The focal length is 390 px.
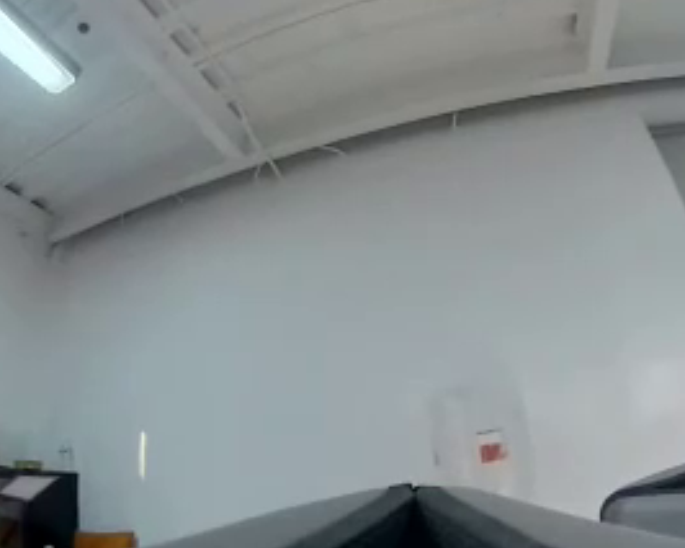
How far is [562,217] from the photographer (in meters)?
1.621

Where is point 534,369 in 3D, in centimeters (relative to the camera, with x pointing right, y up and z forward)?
(77.4, -38.5, 142.2)

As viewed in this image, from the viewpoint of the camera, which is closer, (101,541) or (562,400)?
(562,400)

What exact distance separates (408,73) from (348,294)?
1.240 meters

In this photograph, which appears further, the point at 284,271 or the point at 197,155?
the point at 197,155

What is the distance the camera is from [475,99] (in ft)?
6.178

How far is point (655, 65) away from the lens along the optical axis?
4.930 feet

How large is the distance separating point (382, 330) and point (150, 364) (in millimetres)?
1432

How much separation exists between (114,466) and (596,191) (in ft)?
9.971

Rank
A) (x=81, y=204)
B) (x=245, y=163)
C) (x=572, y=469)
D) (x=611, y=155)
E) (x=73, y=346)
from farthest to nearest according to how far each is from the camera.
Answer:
1. (x=81, y=204)
2. (x=73, y=346)
3. (x=245, y=163)
4. (x=611, y=155)
5. (x=572, y=469)

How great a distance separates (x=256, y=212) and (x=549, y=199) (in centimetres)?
162.4

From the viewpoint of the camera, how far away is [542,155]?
1.780 m

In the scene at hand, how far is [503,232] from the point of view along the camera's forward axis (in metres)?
1.701

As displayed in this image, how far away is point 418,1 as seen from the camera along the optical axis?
1605mm

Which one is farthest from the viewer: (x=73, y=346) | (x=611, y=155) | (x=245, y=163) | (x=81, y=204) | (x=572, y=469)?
(x=81, y=204)

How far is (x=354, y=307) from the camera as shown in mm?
1846

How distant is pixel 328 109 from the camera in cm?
216.6

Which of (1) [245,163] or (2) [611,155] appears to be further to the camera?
(1) [245,163]

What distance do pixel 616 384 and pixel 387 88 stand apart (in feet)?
6.156

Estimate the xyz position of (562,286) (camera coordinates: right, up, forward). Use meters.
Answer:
(0.942, -0.044, 1.503)

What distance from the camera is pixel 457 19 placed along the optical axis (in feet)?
5.505

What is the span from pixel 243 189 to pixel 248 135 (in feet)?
1.117

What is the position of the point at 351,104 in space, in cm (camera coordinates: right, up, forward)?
(3.2, 95.2, 211.6)
